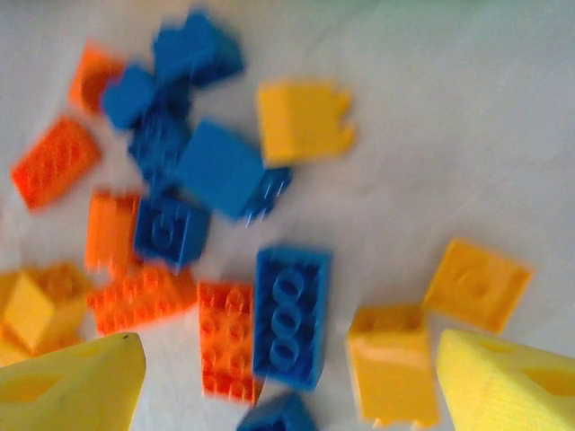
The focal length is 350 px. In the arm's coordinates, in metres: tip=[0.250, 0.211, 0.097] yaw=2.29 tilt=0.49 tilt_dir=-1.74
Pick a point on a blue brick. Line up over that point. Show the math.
Blue brick: at (289, 314)
Where the gripper would land: (343, 272)
Offset right in the image ≈ -0.022 m
Offset up in the image ≈ -0.018 m
Image right, in the arm's axes = (cos(yaw), sin(yaw)) = (cos(2.29), sin(2.29)) = (-0.659, 0.752)
Image up, in the arm's axes = (-sin(yaw), cos(yaw)) = (-0.752, -0.659)
Move = offset right · image right + offset up · image up = -0.022 · (-0.659, 0.752) + (-0.018) · (-0.752, -0.659) = (0.028, -0.005) m
Target = tip + move = (0.250, 0.211) + (0.028, -0.005) = (0.278, 0.206) m
Length of the move = √(0.028² + (-0.005)²) = 0.028 m
Lined up to begin with (within 0.02 m)? 0.028 ≥ 0.02, so no
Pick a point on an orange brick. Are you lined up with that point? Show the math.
Orange brick: at (227, 337)
Where the gripper would land: (343, 272)
Offset right in the image ≈ -0.055 m
Offset up in the image ≈ -0.032 m
Image right, in the arm's axes = (cos(yaw), sin(yaw)) = (cos(2.29), sin(2.29)) = (-0.659, 0.752)
Image up, in the arm's axes = (-sin(yaw), cos(yaw)) = (-0.752, -0.659)
Move = offset right · image right + offset up · image up = -0.055 · (-0.659, 0.752) + (-0.032) · (-0.752, -0.659) = (0.060, -0.020) m
Target = tip + move = (0.250, 0.211) + (0.060, -0.020) = (0.310, 0.191) m
Length of the move = √(0.060² + (-0.020)²) = 0.063 m
Lined up (within 0.02 m)? 0.063 ≥ 0.02, so no
